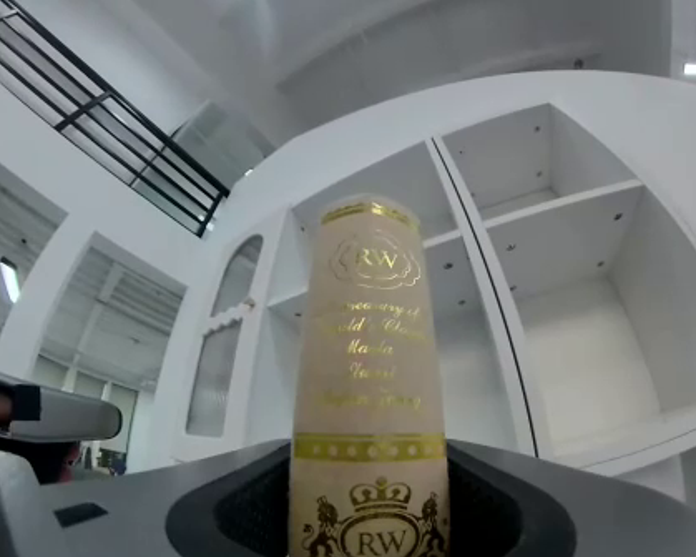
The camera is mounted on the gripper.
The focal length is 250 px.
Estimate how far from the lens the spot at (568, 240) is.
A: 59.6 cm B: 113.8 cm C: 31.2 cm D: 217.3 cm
C
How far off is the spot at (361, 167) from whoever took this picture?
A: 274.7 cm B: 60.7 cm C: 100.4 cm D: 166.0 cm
B
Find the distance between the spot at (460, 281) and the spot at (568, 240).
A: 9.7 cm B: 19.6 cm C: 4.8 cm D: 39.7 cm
B
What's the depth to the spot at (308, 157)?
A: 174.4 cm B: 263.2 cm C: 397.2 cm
A
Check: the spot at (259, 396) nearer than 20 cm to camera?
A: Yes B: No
B
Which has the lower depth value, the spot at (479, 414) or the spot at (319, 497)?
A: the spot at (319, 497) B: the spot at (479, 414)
A
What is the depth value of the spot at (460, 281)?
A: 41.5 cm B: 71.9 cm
A
